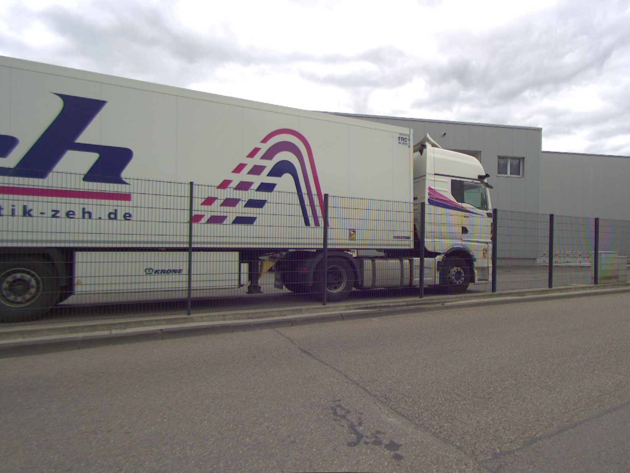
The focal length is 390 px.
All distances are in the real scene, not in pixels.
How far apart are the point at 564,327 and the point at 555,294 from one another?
440 cm

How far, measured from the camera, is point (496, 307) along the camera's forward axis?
8.23m

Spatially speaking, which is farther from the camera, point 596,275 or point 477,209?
point 596,275

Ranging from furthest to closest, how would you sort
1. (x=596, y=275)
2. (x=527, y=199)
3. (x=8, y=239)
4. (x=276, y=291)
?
1. (x=527, y=199)
2. (x=596, y=275)
3. (x=276, y=291)
4. (x=8, y=239)

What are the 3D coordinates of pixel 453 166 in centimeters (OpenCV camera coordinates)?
(374, -182, 1024)

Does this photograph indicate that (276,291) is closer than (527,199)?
Yes

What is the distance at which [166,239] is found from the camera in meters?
7.20

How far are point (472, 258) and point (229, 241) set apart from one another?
21.4 ft

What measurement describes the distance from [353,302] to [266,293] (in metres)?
2.26

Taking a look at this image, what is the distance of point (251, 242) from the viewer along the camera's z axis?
7.97 metres

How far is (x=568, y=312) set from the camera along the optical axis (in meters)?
7.92

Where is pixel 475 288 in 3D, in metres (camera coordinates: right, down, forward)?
(4.54, 1.42, 10.72)

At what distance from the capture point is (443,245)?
9.87 meters

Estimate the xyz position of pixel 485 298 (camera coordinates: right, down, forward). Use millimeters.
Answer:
(4037, 1419, 8925)

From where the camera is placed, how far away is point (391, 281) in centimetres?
924

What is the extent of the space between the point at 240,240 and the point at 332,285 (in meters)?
2.30

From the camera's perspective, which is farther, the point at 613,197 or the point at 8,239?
the point at 613,197

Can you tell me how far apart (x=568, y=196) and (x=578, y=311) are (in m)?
31.5

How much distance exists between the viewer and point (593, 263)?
1232 centimetres

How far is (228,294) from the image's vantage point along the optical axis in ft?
30.9

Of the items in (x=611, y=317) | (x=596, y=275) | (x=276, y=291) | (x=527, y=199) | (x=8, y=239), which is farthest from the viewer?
(x=527, y=199)

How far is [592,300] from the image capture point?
949 cm

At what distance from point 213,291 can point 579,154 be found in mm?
36850
